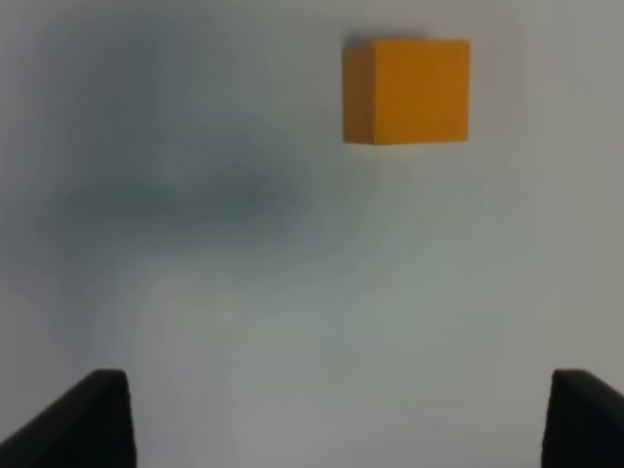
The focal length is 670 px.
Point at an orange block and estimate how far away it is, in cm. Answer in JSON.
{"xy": [406, 86], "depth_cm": 27.1}
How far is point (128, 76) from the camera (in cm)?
27.3
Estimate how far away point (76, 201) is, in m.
0.268
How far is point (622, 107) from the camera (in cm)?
34.0
